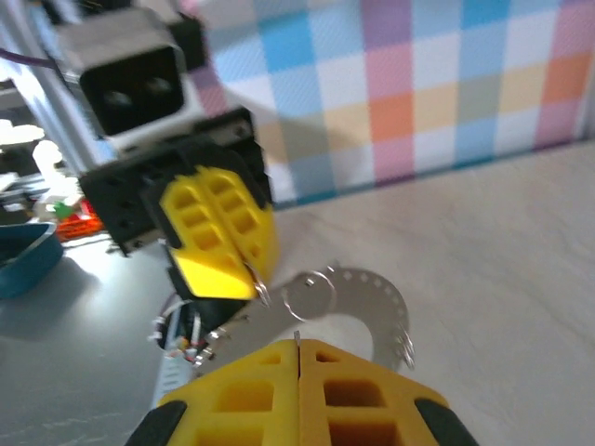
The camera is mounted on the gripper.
The spot at (485, 116) sits 735 millimetres from the camera.
Of the spot at (441, 283) and the spot at (407, 221), the shallower in depth is the spot at (441, 283).
Seen from the camera, the spot at (111, 330) lies at a depth of 547 millimetres.
Between the spot at (522, 398) and the spot at (386, 206), the nearer to the camera turns out to be the spot at (522, 398).
The image puts the spot at (162, 396) at a depth of 439 millimetres.
The vector from the spot at (386, 206) to the spot at (111, 330) has a length of 504 millimetres.
The segment joining the spot at (485, 116) and the spot at (162, 396) has a length of 756 millimetres.
